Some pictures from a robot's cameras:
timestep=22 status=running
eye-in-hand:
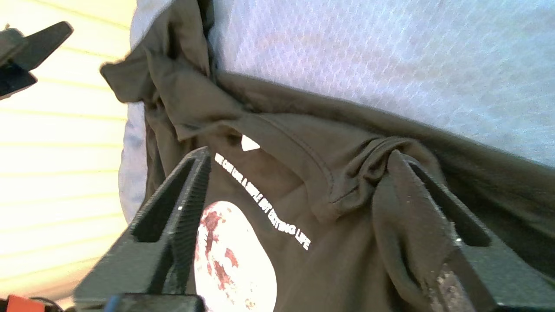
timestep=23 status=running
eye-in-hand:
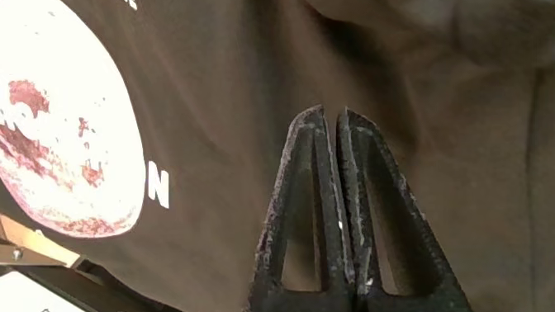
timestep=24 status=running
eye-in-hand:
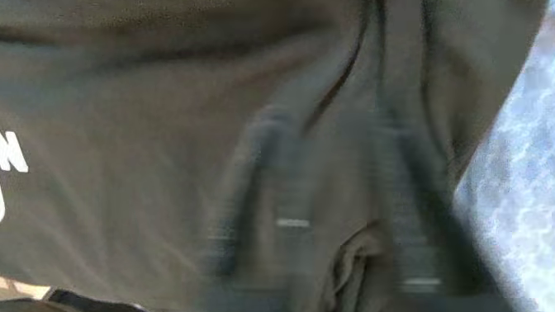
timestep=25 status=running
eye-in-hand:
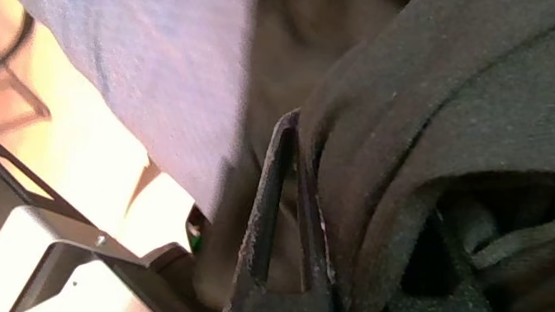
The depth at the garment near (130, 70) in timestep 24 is 16 cm.
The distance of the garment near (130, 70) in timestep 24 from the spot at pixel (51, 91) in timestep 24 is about 4 cm.
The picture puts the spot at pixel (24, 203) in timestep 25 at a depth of 52 cm.
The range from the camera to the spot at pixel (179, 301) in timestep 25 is 52 cm.
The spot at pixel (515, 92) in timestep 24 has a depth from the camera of 13 cm.
